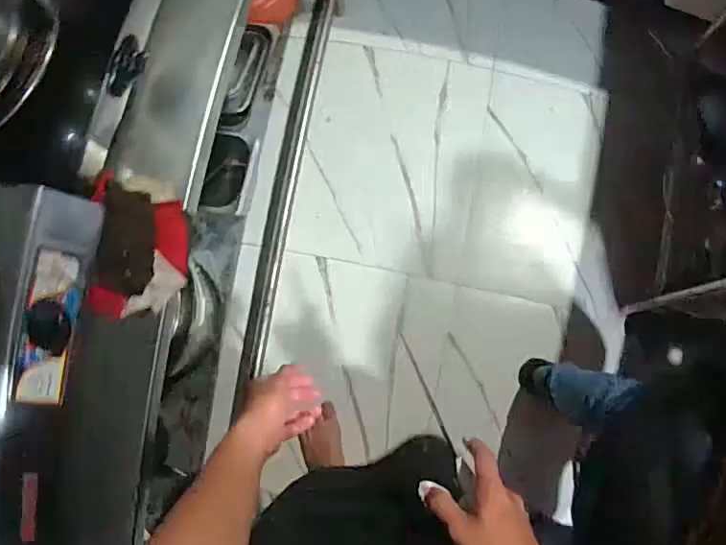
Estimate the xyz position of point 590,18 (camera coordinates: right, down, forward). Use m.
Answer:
(0.645, -0.756, 1.507)

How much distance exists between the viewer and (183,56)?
69.1cm

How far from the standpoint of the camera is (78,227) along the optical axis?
60.5 centimetres

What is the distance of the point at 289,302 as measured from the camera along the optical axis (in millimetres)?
1444

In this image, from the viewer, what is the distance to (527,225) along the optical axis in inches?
57.59

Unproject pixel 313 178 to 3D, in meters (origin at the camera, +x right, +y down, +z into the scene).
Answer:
(-0.125, -0.241, 1.502)

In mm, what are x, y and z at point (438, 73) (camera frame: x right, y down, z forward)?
(201, -541, 1520)

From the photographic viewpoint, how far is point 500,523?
478 millimetres

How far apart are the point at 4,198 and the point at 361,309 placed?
0.989 meters

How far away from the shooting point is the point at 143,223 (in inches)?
25.80

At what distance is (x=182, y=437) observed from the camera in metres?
1.257

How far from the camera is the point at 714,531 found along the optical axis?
0.399m

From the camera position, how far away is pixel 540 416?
4.397 feet
